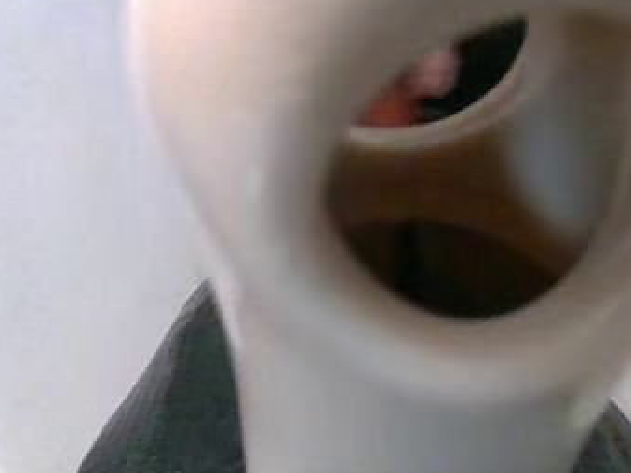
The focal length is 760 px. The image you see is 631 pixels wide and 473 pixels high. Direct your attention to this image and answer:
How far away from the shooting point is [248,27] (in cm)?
5.2

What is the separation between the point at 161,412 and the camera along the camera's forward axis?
62 millimetres

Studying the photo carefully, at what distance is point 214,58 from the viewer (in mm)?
54

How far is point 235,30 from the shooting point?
2.06 inches

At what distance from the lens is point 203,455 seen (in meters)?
0.059

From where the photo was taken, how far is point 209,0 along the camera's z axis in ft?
0.171

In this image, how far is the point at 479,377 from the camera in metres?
0.056
